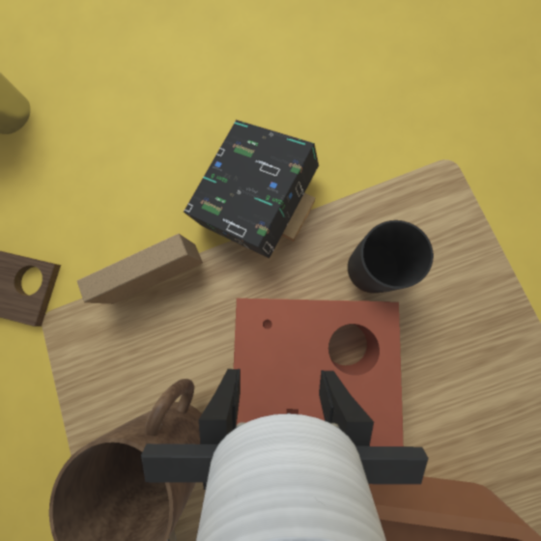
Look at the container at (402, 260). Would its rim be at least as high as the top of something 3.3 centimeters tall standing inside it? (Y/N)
Y
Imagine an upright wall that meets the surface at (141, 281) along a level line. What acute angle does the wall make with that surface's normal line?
89 deg
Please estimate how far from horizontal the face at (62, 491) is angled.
89 deg
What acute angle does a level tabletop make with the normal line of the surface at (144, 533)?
3 deg
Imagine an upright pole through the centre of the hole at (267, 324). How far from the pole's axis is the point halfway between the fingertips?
3.2 centimeters
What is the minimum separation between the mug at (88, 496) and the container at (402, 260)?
15.6 centimeters
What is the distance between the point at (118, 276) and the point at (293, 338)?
15.6 centimeters
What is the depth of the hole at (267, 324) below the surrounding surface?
0.5 centimeters
